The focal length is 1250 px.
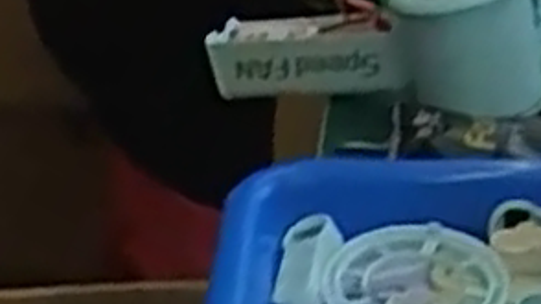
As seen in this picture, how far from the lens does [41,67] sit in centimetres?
129.6

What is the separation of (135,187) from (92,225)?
101 mm

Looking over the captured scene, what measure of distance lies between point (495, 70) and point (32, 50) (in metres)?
0.847

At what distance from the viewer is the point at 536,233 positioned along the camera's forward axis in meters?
0.400

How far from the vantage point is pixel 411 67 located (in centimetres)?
50.2

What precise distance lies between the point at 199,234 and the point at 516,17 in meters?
0.856

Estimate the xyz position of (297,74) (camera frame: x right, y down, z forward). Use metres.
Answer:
(0.012, -0.034, 0.547)

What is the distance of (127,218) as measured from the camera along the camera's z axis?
1343 millimetres

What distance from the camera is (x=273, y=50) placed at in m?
0.536

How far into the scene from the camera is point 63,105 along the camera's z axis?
4.239 feet

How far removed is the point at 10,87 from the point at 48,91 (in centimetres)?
5.0

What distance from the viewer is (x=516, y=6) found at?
0.486 metres

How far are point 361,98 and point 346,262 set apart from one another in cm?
14.5

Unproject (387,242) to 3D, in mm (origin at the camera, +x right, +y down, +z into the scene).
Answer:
(38, 29, 405)

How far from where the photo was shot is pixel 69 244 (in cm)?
141.0

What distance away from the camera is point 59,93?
4.254ft

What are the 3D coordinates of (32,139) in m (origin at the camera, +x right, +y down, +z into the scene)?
(-0.255, -0.014, 1.346)
